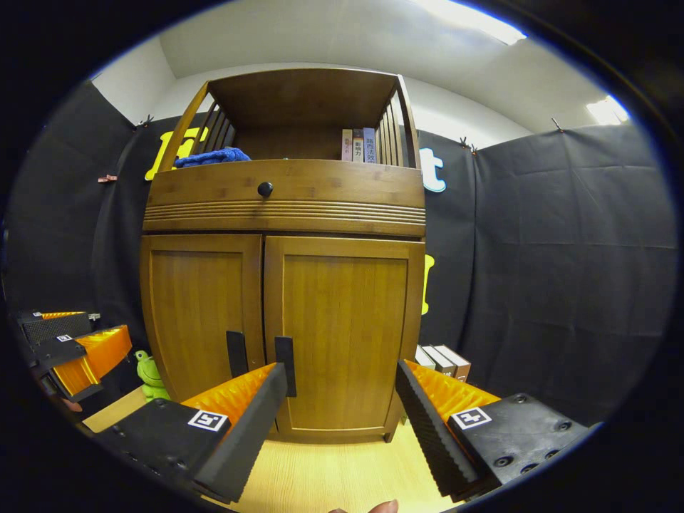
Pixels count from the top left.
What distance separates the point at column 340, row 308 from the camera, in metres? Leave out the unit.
0.366
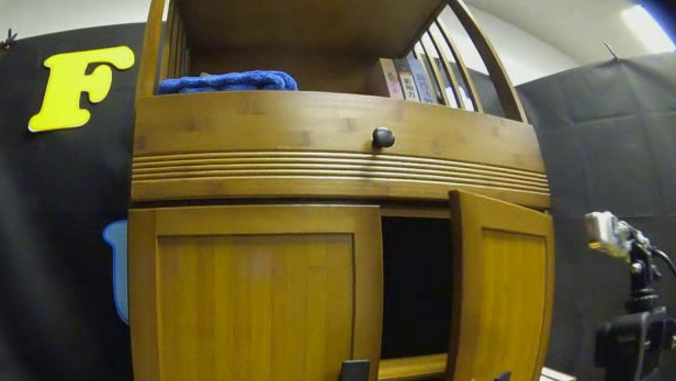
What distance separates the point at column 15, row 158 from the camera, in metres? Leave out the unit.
0.633
